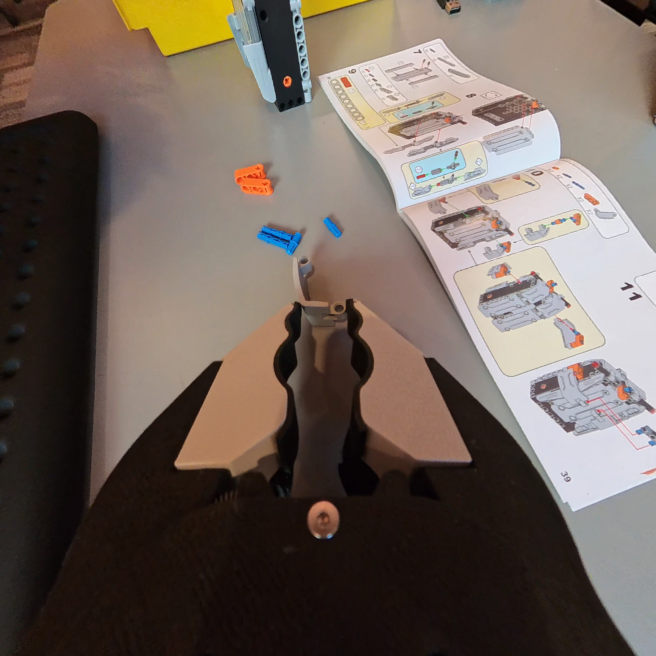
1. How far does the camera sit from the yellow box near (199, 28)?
Its depth is about 28.2 centimeters.
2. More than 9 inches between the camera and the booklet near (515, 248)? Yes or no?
No.
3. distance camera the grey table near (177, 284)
Looks like 18.5 centimeters.
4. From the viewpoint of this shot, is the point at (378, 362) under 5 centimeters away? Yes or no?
No.
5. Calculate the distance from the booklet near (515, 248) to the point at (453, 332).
I get 6.6 centimeters.
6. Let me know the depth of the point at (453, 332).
That's 15.8 centimeters.
